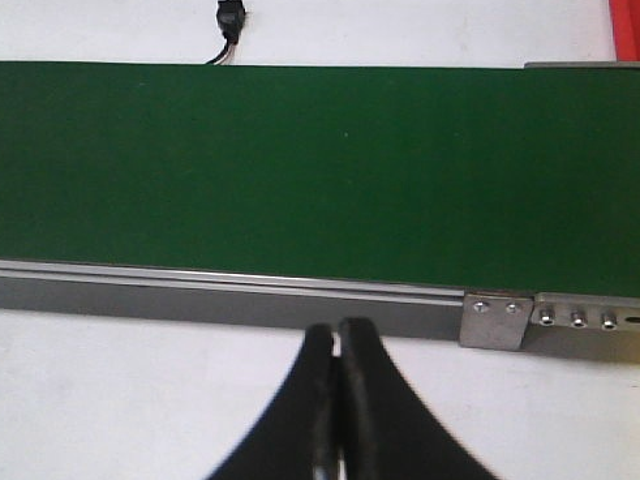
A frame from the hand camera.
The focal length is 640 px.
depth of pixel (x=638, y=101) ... 35.6 cm
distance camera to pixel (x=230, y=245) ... 34.4 cm
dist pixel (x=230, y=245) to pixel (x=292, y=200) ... 4.2 cm
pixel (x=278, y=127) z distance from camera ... 38.0 cm
